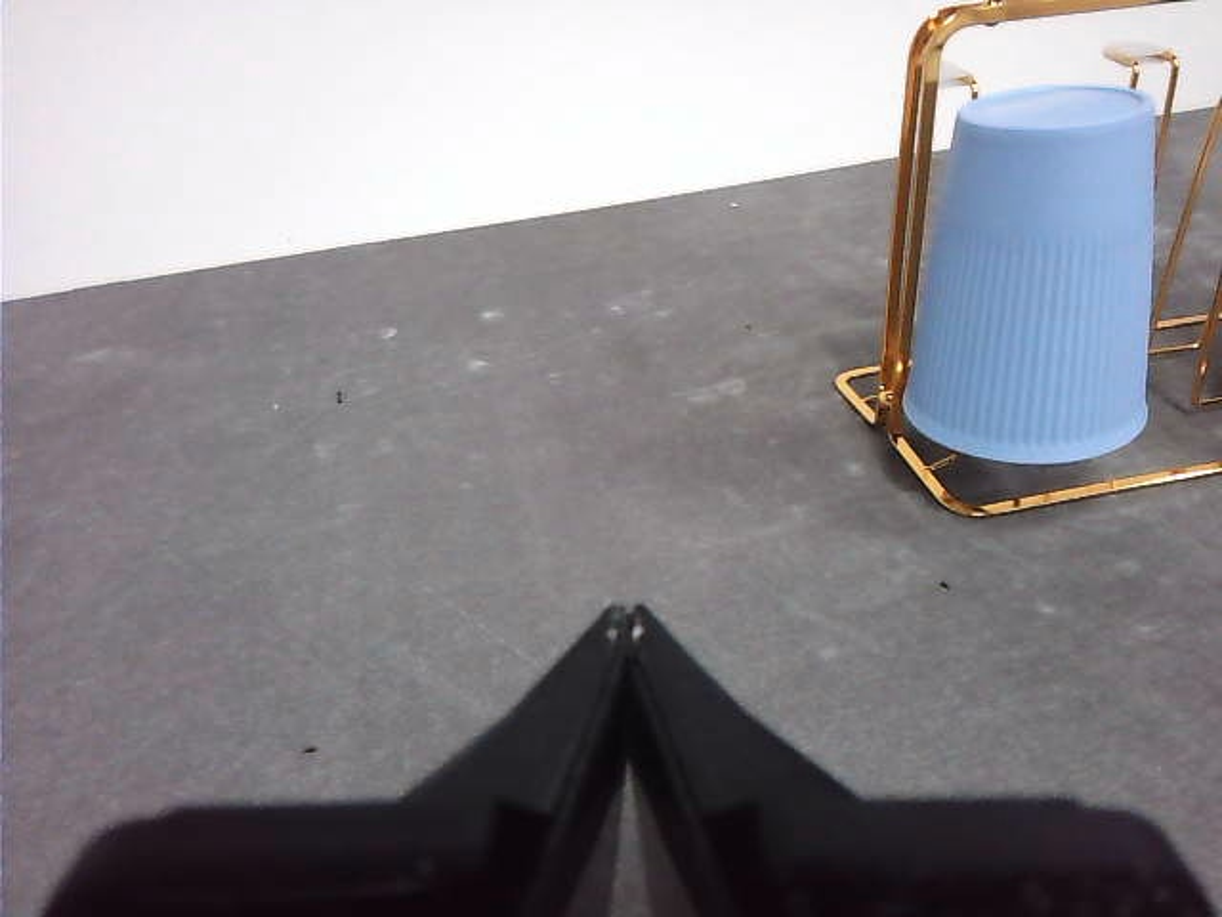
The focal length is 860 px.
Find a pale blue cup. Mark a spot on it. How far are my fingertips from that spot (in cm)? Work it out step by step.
Where the fingertips would meet: at (624, 635), depth ≈ 13.3 cm
Pale blue cup: at (1033, 314), depth ≈ 27.4 cm
Ahead = object depth − fingertip depth = 27.4 − 13.3 = 14.1 cm
Right of the fingertips ≈ 12.9 cm
Down from the fingertips ≈ -7.3 cm
Total distance = √(ahead² + right² + down²) = √(14.1² + 12.9² + (-7.3)²) = 20.5 cm
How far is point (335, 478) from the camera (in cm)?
39.8
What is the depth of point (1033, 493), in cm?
34.7
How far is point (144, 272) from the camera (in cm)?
66.2
